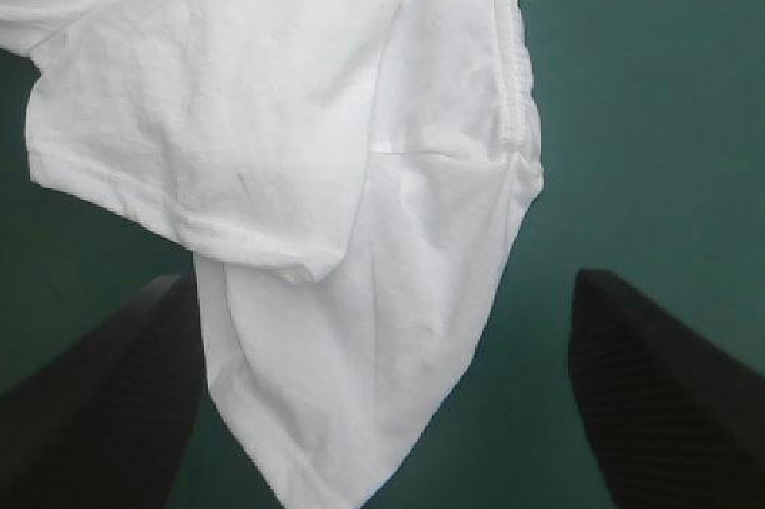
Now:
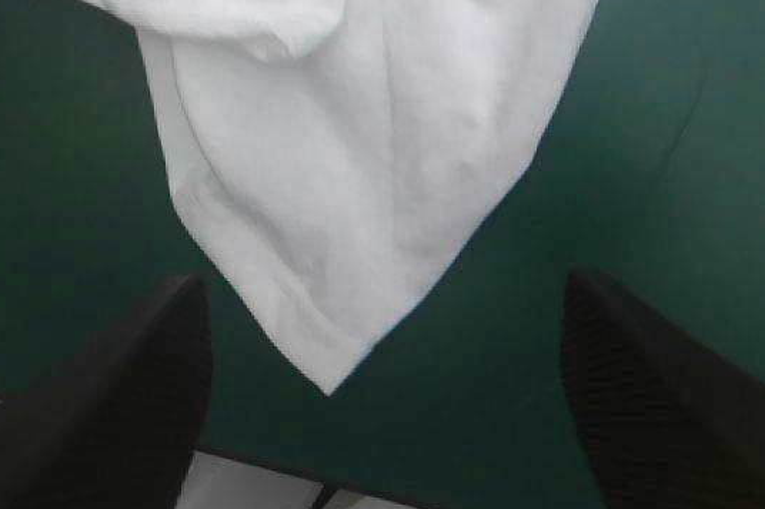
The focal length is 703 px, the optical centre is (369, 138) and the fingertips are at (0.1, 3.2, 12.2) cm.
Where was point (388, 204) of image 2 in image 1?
[371, 393]
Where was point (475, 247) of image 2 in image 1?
[434, 427]
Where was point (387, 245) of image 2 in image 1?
[370, 426]
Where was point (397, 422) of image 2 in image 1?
out of view
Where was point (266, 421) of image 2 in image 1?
out of view
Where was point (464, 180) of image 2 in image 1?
[426, 374]
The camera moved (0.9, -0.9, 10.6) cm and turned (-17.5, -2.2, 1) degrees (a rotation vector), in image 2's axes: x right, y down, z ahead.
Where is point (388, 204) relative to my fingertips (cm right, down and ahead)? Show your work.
In image 1: (371, 393)
Lens distortion: small, but the shift is too small to rely on once the turn is undone
Depth ≈ 22.7 cm
Right of the camera = (x - centre x) × depth / focal length = (388 - 369) × 22.7 / 703 = 0.6 cm
Down from the camera = (y - centre y) × depth / focal length = (204 - 138) × 22.7 / 703 = 2.1 cm
Offset = (right, down, depth) - fingertips = (0.6, 2.1, 22.7) - (0.1, 3.2, 12.2) = (0.5, -1.1, 10.5) cm
Between the fingers? no
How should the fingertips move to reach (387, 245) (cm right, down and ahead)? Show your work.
In image 1: (370, 426)
Lens distortion: too large to triangulate
Depth ≈ 22.7 cm
Right of the camera = (x - centre x) × depth / focal length = (387 - 369) × 22.7 / 703 = 0.6 cm
Down from the camera = (y - centre y) × depth / focal length = (245 - 138) × 22.7 / 703 = 3.5 cm
Offset = (right, down, depth) - fingertips = (0.6, 3.5, 22.7) - (0.1, 3.2, 12.2) = (0.5, 0.3, 10.5) cm
Between the fingers? no
